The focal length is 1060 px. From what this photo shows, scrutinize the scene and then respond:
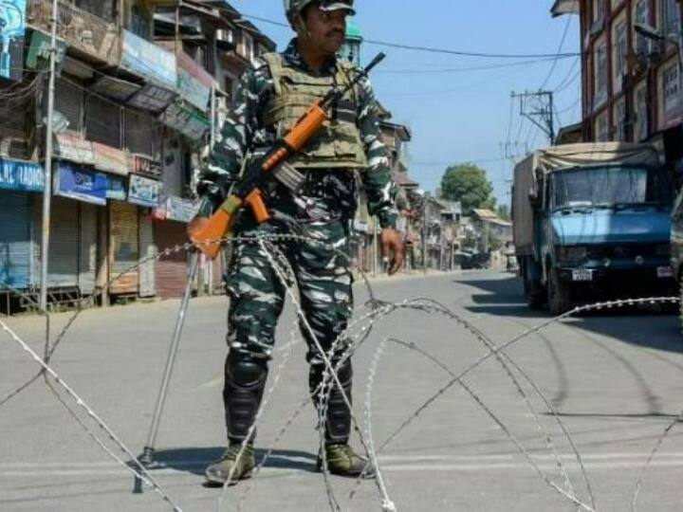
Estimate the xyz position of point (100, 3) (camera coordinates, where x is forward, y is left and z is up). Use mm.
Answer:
(27750, 6338, 6637)

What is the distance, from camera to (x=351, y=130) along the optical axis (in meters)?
4.44

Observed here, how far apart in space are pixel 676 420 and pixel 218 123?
34.6 meters

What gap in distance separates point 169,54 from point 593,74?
18916 millimetres

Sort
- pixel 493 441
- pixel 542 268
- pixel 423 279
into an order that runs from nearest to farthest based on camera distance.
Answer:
1. pixel 493 441
2. pixel 542 268
3. pixel 423 279

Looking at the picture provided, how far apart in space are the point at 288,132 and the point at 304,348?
796cm

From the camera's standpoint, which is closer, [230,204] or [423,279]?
[230,204]

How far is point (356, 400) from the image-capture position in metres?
7.16

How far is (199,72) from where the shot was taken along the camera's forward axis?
36188 mm

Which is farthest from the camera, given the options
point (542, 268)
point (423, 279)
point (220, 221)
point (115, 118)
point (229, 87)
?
point (423, 279)

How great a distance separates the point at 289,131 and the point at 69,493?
1691mm

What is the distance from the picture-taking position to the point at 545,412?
6449 mm

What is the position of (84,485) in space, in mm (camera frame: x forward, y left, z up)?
(4309, 1046, -938)

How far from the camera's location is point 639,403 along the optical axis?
674 cm

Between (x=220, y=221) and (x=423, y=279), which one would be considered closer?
(x=220, y=221)

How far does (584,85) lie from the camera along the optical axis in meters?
43.6

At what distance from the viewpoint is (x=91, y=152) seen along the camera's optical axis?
25.0 m

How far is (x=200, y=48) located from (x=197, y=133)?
6.42 m

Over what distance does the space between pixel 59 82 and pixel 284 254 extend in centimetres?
2164

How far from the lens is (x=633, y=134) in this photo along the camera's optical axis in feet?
111

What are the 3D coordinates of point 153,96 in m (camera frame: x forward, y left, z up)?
(29.23, 5.21, 4.42)

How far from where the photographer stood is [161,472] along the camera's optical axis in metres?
4.48

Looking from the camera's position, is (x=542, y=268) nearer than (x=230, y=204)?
No
